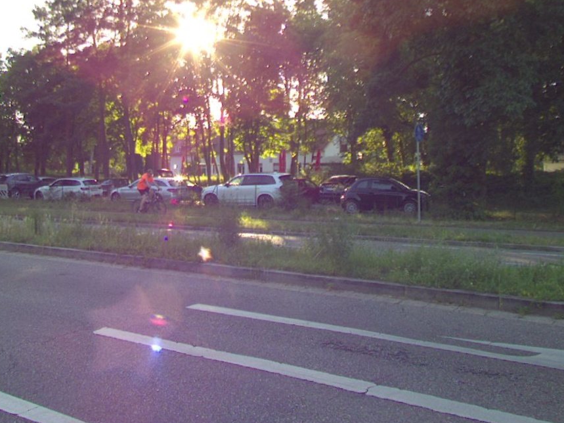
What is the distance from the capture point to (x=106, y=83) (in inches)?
2183

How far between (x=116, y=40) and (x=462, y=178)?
2996cm

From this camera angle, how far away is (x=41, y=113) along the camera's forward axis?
5419 cm

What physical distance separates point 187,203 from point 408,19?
14318 mm

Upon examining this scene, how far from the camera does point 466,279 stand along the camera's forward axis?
7944mm

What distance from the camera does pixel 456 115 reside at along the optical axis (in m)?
25.0

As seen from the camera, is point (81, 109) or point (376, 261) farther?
point (81, 109)

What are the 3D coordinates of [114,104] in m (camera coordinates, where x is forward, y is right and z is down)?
(57.06, -15.01, -9.35)

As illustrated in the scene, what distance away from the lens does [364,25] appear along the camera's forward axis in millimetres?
25033

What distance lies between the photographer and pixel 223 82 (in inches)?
1755

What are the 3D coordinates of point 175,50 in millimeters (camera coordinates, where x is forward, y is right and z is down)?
(44343, -7346, -10838)

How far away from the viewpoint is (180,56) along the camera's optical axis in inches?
1724

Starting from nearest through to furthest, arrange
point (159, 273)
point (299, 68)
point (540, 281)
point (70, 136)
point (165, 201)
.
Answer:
point (540, 281)
point (159, 273)
point (165, 201)
point (299, 68)
point (70, 136)

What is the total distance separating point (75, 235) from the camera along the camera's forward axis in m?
12.0

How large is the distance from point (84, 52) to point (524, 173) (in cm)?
3108

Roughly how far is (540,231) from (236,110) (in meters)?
24.5

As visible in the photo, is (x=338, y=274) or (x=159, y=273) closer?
(x=338, y=274)

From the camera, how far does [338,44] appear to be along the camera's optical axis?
41870mm

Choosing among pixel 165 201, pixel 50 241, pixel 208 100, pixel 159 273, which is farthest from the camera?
pixel 208 100

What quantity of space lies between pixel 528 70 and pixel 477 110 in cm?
171

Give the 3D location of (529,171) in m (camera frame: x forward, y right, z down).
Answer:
(36.01, 12.36, -2.05)

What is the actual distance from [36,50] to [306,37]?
23675mm

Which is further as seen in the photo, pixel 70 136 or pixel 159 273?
pixel 70 136
